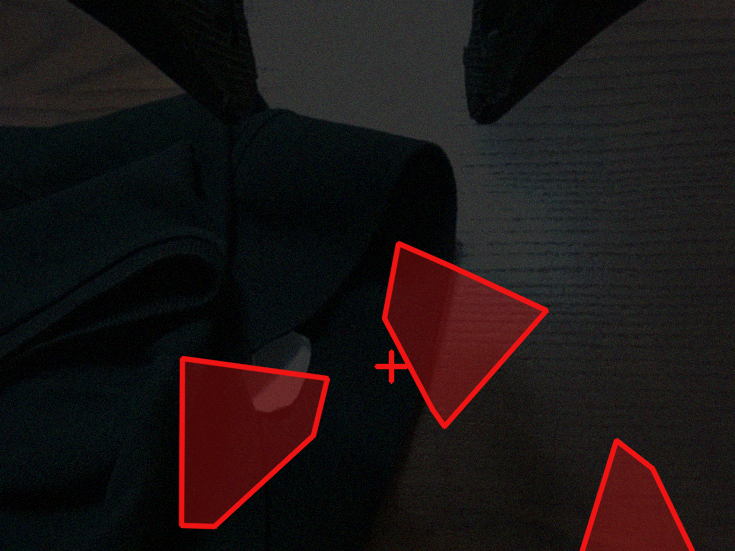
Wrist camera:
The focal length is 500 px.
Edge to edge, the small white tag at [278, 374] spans 2.4 centimeters.
